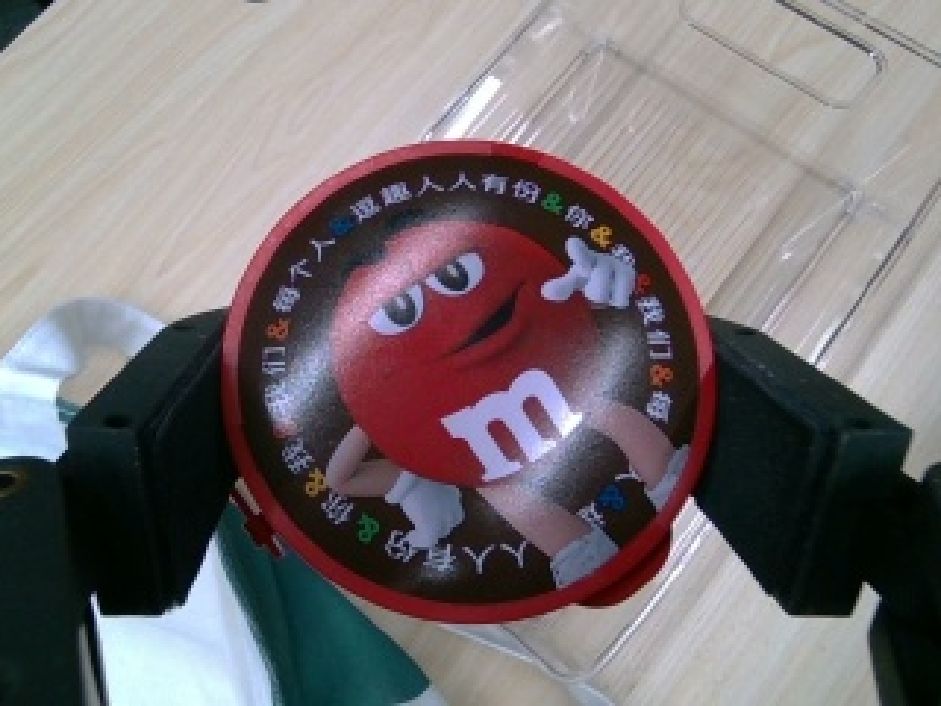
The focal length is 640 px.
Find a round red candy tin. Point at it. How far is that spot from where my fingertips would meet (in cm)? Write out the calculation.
Where the fingertips would meet: pixel (471, 364), depth: about 11.2 cm
Round red candy tin: pixel (469, 360), depth: about 7.0 cm
Forward = object depth - fingertip depth = 7.0 - 11.2 = -4.2 cm
Right of the fingertips: about -0.4 cm
Down from the fingertips: about -0.1 cm
Distance = sqrt(forward^2 + right^2 + down^2) = sqrt((-4.2)^2 + (-0.4)^2 + (-0.1)^2) = 4.2 cm
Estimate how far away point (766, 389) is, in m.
0.075
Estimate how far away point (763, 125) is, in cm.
31.2
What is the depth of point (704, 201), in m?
0.305
